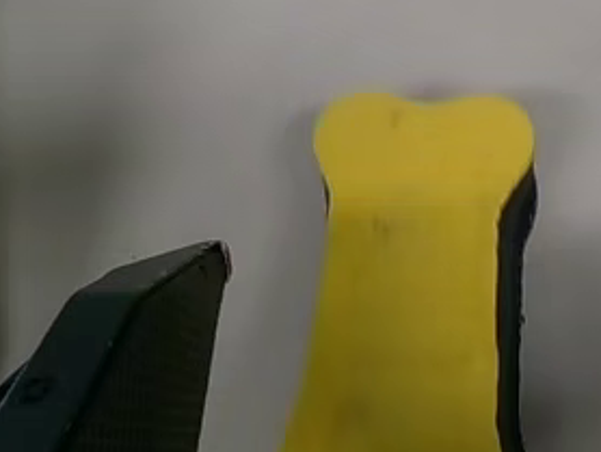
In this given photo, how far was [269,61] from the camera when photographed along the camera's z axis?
15.9 cm

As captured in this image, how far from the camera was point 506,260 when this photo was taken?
12.7 centimetres

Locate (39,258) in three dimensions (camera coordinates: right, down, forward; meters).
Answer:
(-0.044, 0.005, 0.154)

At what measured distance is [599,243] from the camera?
136 millimetres

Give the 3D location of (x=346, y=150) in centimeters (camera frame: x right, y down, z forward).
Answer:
(0.8, -1.2, 13.7)

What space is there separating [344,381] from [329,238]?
0.022m

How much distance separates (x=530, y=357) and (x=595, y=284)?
1.6 cm

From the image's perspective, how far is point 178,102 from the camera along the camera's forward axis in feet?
0.523

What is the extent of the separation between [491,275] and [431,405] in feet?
0.068

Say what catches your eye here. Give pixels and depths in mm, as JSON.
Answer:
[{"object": "yellow eraser", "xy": [405, 325], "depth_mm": 125}]

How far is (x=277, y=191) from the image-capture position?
0.151 meters

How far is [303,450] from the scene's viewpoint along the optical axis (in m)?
0.121

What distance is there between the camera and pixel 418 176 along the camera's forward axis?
0.435 ft

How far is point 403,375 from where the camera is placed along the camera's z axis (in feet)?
0.401
